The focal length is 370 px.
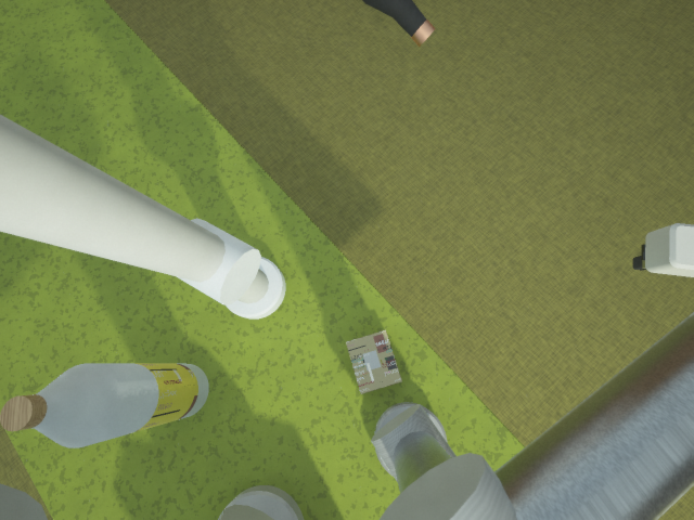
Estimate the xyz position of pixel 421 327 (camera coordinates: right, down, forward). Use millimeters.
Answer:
(291, 265, 1452)

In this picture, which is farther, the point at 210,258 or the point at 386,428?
the point at 386,428

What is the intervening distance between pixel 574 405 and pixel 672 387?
1.364 m

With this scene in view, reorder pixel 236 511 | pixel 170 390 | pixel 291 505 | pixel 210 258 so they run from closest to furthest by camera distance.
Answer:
pixel 210 258
pixel 236 511
pixel 170 390
pixel 291 505

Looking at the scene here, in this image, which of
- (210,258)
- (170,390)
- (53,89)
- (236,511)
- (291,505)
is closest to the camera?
(210,258)

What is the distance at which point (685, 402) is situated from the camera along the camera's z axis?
21.4 cm

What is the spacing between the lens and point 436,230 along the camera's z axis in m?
1.557

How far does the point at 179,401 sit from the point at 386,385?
1.015ft

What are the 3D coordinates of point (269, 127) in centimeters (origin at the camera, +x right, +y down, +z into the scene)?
(-36.5, -62.5, 174.7)

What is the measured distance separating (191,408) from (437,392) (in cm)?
39.4

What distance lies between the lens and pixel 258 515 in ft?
1.636

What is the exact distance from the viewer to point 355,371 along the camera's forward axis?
1.961 ft

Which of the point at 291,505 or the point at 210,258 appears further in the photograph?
the point at 291,505

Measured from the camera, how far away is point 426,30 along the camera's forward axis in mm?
507

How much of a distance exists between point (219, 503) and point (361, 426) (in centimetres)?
25.2

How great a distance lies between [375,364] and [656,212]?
1569 millimetres

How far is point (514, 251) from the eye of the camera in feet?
4.956

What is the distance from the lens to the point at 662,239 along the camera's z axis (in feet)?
1.469

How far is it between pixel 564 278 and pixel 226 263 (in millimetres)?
1435

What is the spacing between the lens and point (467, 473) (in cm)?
21.3

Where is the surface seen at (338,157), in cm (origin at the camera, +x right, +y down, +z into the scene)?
(-3.7, -46.4, 168.0)

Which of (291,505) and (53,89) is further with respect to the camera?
(53,89)

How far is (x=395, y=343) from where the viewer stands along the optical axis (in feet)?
2.075
